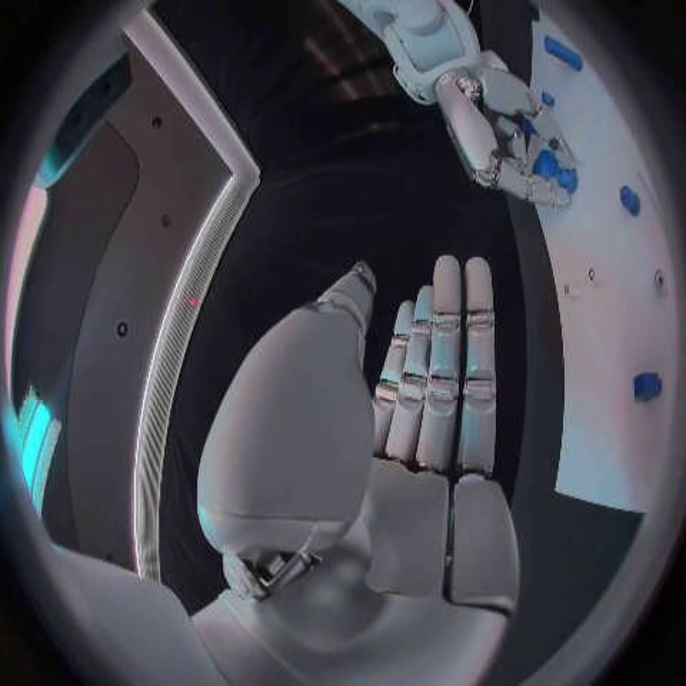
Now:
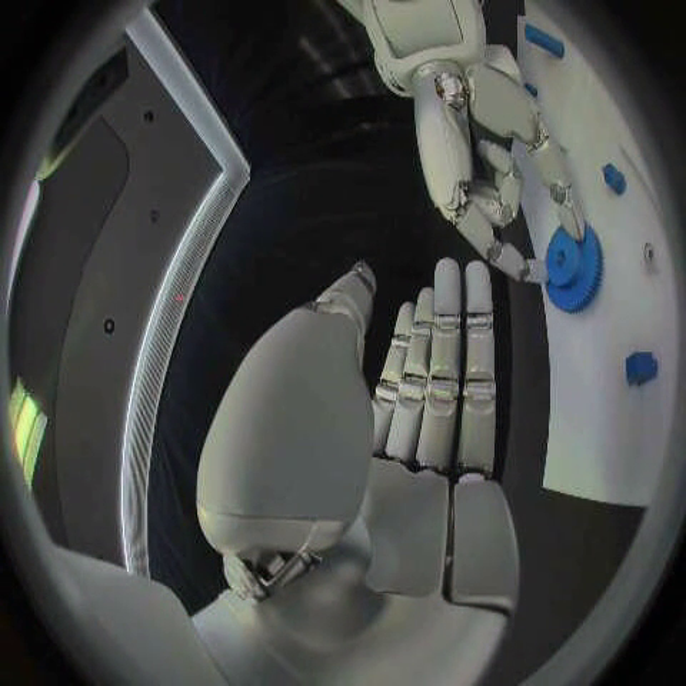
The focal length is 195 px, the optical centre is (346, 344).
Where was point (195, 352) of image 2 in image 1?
[207, 353]
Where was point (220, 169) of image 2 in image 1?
[230, 172]
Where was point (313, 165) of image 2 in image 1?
[323, 166]
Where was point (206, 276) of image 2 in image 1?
[218, 278]
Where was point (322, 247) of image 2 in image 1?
[334, 250]
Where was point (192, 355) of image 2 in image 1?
[205, 356]
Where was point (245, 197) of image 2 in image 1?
[255, 200]
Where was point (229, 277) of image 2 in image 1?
[241, 280]
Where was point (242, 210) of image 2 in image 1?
[253, 213]
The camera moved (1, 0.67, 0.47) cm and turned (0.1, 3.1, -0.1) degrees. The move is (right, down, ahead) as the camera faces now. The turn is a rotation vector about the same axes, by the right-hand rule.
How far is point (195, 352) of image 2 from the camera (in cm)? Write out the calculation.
Same point in image 1: (207, 353)
Lens distortion: too large to triangulate
Depth by eye ~ 87.5 cm
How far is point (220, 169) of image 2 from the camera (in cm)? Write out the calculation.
Same point in image 1: (230, 172)
Lens distortion: too large to triangulate
Depth by eye ~ 108.1 cm
